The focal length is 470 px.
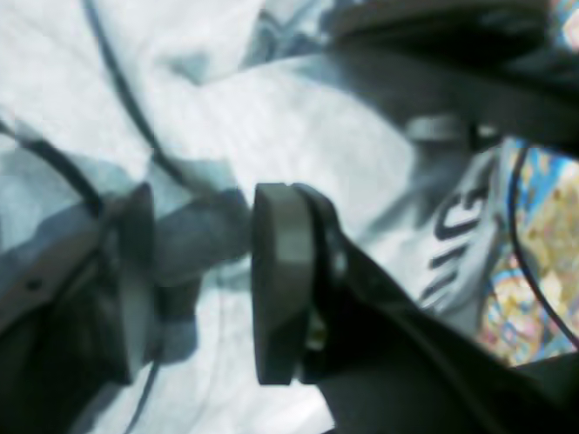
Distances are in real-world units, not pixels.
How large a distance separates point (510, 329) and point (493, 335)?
0.054 feet

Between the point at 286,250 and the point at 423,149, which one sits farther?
the point at 423,149

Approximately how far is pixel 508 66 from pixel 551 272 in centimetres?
22.4

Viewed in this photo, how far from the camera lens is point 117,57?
0.468 ft

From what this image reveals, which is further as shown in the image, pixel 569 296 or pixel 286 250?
pixel 569 296

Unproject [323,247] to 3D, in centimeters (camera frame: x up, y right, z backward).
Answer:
(-0.6, 0.6, -9.1)

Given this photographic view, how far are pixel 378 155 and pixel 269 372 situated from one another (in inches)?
4.67

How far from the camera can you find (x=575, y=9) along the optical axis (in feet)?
1.062

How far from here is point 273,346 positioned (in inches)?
3.69

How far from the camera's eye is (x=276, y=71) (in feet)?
0.573

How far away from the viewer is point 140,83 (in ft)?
0.477

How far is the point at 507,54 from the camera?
0.545 ft

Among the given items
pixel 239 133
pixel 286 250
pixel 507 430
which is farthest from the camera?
pixel 239 133

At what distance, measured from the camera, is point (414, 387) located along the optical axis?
2.82 inches

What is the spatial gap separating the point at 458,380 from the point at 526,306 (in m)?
0.303

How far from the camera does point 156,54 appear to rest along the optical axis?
149 millimetres

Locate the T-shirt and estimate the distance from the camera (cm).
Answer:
[218, 125], 16.4 cm

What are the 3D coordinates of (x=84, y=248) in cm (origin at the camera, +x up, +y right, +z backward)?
(-0.6, -4.1, -9.0)
